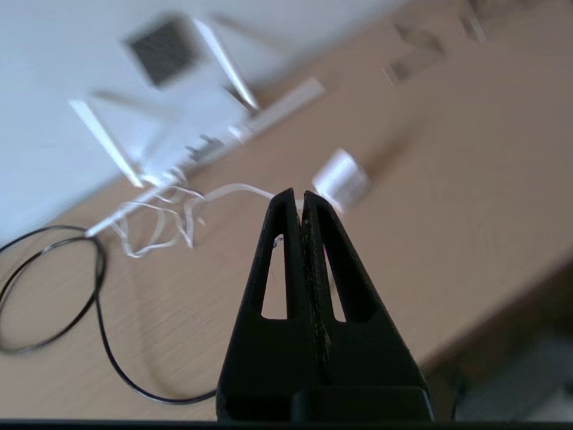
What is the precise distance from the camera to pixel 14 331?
532mm

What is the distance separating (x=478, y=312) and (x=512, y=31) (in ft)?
1.668

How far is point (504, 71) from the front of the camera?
1.969 feet

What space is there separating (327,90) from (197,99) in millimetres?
230

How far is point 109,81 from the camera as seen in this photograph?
24.17 inches

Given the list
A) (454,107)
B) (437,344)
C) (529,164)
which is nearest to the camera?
(437,344)

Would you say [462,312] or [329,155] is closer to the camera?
[462,312]

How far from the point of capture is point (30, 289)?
22.54 inches

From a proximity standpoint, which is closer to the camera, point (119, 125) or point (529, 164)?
point (529, 164)

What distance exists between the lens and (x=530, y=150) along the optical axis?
49.5 cm

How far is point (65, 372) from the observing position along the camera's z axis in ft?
1.548

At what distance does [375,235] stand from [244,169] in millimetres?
238

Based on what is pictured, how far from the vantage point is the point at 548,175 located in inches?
18.30

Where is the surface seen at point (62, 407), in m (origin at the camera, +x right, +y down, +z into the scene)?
(-0.268, 0.229, 0.445)

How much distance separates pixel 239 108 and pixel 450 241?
0.389m

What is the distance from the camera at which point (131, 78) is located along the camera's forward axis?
62.6 centimetres

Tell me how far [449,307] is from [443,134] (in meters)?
0.258

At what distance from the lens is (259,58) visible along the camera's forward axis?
27.41 inches

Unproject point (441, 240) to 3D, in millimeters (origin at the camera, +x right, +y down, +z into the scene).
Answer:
(174, 30, 449)

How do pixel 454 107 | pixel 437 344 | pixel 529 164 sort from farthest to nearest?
pixel 454 107, pixel 529 164, pixel 437 344

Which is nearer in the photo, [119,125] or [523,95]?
[523,95]

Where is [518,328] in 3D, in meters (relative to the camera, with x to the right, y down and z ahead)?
(0.232, 0.115, 0.401)
